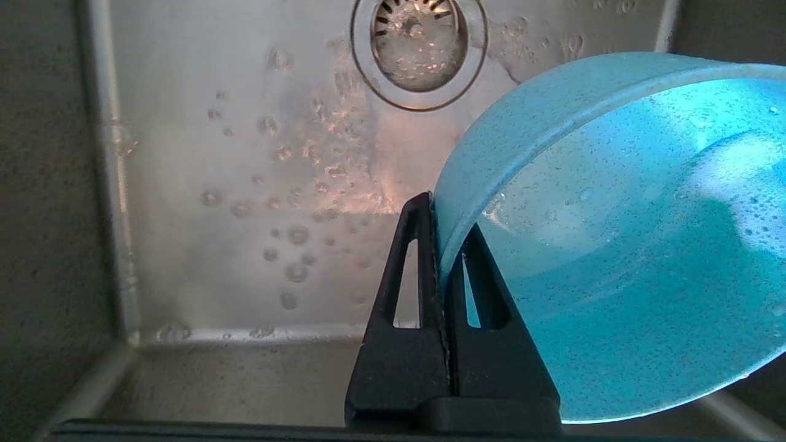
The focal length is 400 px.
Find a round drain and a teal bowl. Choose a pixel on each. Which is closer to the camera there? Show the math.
Round drain: at (419, 37), depth ≈ 33.4 cm
Teal bowl: at (612, 175), depth ≈ 16.7 cm
Compare the depths: 16.7 < 33.4
Closer: teal bowl
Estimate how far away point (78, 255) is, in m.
0.27
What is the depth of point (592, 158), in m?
0.16
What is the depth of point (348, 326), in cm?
38.1
